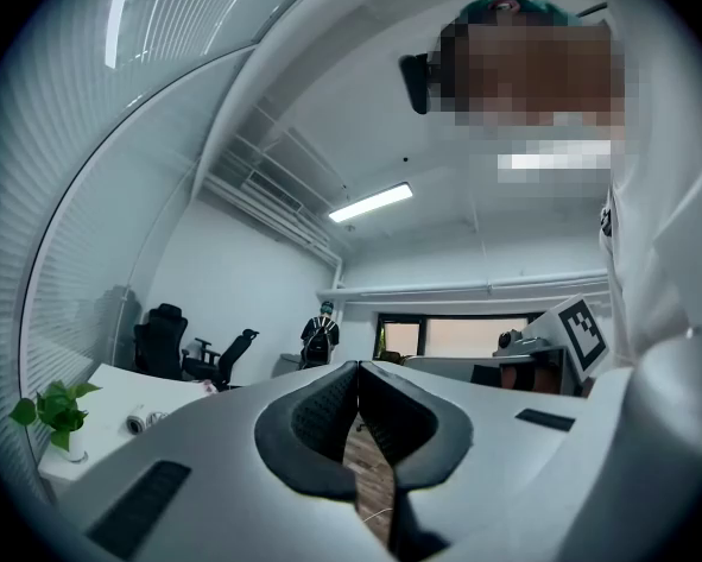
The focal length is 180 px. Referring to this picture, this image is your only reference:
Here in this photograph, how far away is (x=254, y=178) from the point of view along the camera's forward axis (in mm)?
2035

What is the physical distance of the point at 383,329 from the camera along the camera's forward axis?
11.162ft

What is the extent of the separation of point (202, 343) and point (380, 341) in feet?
9.675

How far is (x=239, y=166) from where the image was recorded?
213.0 centimetres

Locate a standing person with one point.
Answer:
(321, 334)

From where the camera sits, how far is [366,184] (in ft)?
8.393

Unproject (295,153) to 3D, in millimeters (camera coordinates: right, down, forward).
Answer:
(-816, -1826, 2178)

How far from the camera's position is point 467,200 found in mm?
2259

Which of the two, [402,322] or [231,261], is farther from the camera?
[402,322]

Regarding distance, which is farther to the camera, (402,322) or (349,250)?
(349,250)

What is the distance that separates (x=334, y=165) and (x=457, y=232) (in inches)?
90.03

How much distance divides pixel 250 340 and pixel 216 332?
608 mm

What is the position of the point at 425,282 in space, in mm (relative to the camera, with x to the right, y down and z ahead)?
(1239, 25, 2824)

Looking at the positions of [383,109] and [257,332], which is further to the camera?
[257,332]

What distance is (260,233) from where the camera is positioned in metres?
2.877

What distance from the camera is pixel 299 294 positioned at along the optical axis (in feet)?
11.248

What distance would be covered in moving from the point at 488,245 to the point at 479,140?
1.549 metres

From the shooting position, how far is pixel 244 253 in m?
2.641
